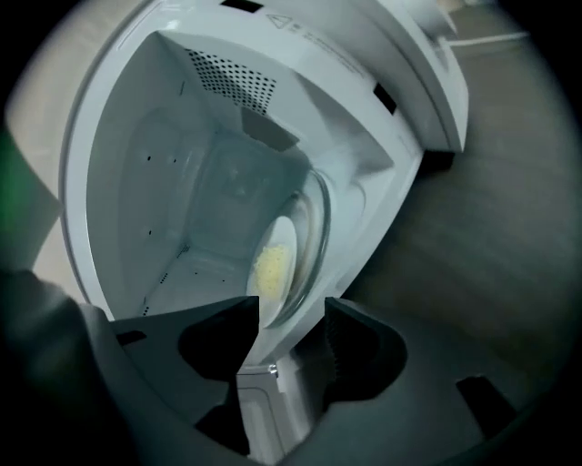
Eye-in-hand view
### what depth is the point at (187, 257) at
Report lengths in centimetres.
28.6 centimetres from the camera.

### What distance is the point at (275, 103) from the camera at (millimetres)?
Around 90 millimetres.

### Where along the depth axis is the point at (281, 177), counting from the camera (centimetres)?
About 30.0 centimetres.

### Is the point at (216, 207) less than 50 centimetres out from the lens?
Yes.

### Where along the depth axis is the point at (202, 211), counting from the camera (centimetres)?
I'd estimate 29.3 centimetres.

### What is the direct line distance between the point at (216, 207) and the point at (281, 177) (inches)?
Roughly 6.6 inches.

